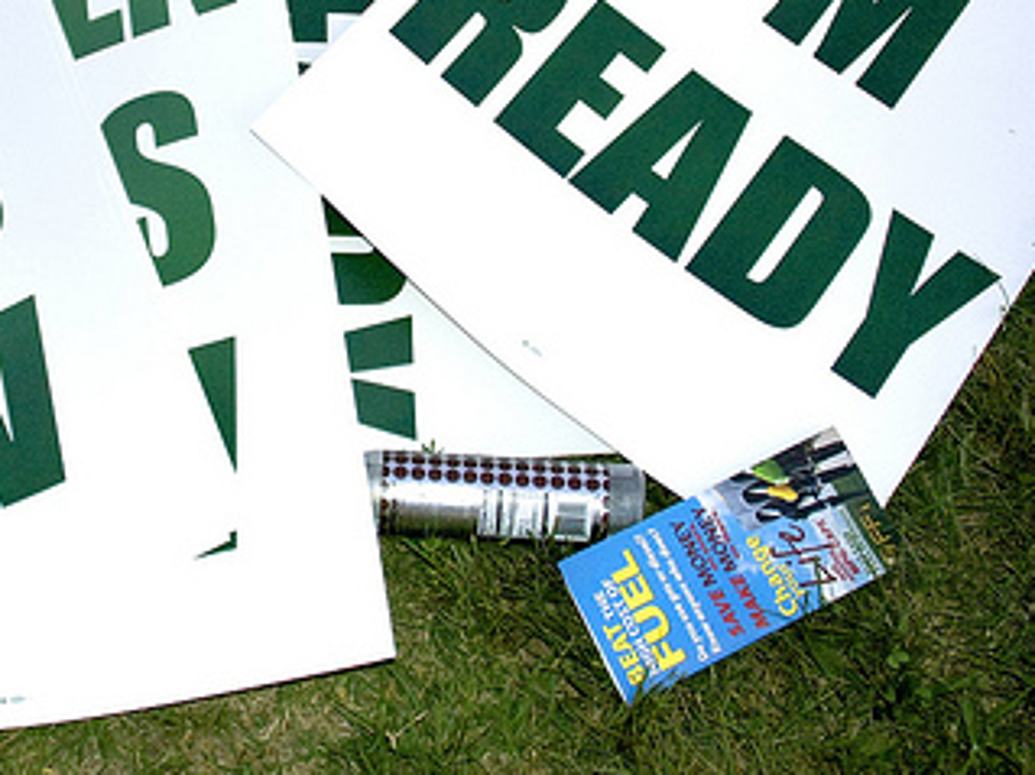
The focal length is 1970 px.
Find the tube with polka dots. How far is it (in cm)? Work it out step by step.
Location: (501, 494)
Edge pixels: (371, 491), (640, 500)
Size in pixels = √((640 - 371)² + (500 - 491)²) = 269 px
Real size ≈ 18.5 cm
Distance from the camera = focal length · real size / size in pixels = 1970 · 18.5 / 269 = 135.5 cm
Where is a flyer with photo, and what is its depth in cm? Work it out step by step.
Location: (731, 565)
Edge pixels: (592, 637), (871, 494)
Size in pixels = √((871 - 592)² + (637 - 494)²) = 314 px
Real size ≈ 20.9 cm
Distance from the camera = focal length · real size / size in pixels = 1970 · 20.9 / 314 = 131.1 cm
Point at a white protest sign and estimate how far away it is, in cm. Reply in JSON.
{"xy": [222, 215], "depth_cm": 142.2}
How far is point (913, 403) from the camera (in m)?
1.383
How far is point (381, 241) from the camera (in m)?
1.423
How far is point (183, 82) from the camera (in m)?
1.460
